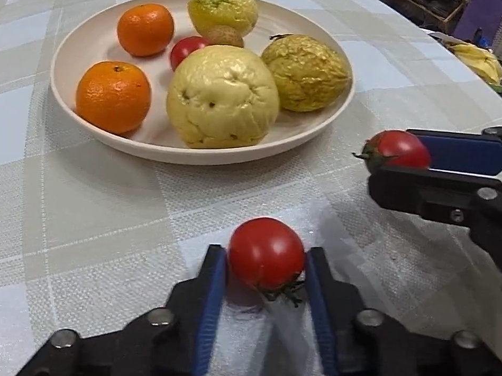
the pale yellow fruit at pixel x=221, y=93 width across	2 in.
camera proximity the pale yellow fruit at pixel x=221, y=93 vs the plate at pixel x=92, y=43	The pale yellow fruit.
lens-to-red tomato at pixel x=266, y=253 distance	4 in.
